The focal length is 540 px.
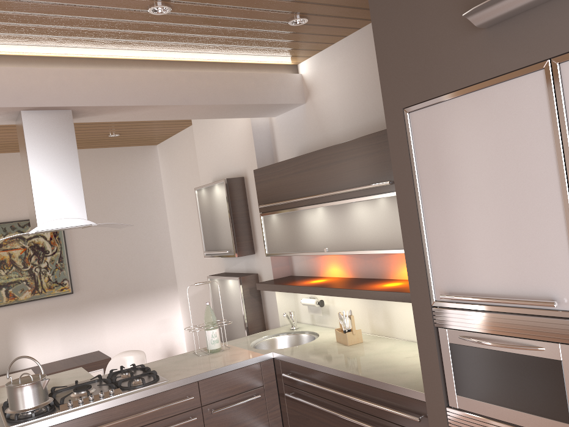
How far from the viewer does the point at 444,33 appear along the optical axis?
187 cm

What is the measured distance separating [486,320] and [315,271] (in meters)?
1.95

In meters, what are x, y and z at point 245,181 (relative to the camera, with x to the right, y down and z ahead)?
(-0.29, -0.24, 4.14)

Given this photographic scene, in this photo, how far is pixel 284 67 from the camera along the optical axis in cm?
359

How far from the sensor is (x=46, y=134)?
9.28 ft

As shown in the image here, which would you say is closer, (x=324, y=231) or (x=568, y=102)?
(x=568, y=102)

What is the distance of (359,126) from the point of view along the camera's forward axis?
320 centimetres

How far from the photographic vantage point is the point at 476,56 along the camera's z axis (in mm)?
1771

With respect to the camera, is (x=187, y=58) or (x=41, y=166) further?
(x=187, y=58)

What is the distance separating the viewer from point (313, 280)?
11.7ft

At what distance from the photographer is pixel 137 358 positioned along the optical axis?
409cm

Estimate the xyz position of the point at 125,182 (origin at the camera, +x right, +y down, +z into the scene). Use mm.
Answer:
(-1726, -338, 5899)

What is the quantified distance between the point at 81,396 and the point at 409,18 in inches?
96.0

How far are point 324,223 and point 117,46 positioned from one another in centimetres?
145

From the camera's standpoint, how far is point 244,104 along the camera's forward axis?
3378 mm

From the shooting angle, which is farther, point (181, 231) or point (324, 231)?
point (181, 231)

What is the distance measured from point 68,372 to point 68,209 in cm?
184

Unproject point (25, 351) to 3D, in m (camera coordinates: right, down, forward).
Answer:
(-2.51, 1.34, 5.26)

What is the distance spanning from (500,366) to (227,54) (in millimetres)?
2280

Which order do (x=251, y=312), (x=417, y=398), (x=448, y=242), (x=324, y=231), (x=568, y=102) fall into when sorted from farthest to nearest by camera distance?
(x=251, y=312) > (x=324, y=231) > (x=417, y=398) > (x=448, y=242) > (x=568, y=102)

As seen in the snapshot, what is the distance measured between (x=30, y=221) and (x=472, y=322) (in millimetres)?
2314

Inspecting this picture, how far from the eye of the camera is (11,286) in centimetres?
523

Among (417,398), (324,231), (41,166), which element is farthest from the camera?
(324,231)
